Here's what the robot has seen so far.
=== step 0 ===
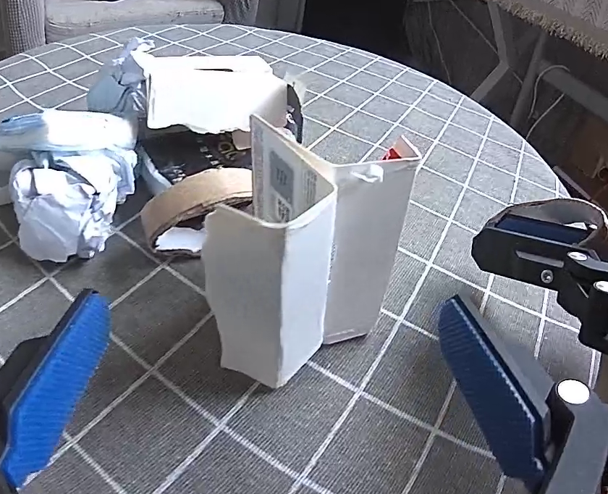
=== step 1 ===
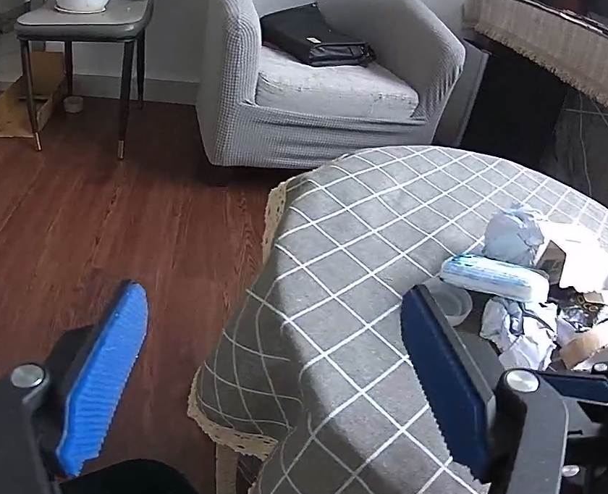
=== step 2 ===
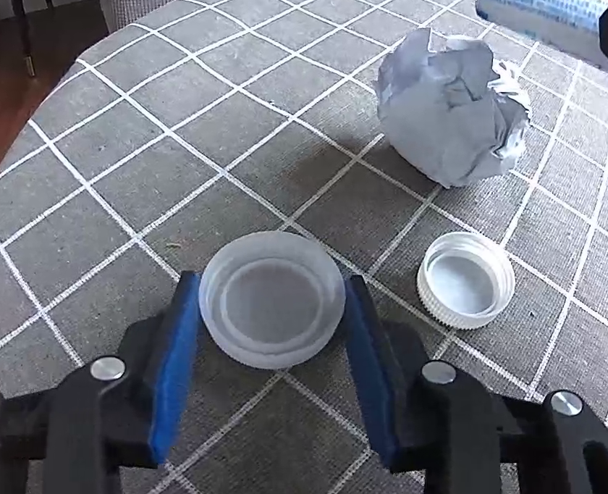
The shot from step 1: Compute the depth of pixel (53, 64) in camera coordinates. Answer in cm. 144.4
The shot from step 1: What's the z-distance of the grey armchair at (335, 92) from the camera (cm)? 110.2
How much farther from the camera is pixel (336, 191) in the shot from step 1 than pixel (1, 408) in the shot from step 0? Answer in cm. 32.7
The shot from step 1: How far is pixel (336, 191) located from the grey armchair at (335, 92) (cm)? 79.2
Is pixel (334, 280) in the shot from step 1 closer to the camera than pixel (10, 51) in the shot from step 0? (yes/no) yes
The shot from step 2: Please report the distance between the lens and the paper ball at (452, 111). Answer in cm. 13.4
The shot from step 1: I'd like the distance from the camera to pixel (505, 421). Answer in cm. 7.9
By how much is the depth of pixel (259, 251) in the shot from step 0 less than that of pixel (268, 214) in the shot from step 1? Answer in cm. 35.1
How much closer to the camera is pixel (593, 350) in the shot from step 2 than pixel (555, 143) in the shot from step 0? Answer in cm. 91.8
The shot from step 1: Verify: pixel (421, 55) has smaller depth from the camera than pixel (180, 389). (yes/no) no
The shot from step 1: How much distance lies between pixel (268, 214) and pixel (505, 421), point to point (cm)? 39.8
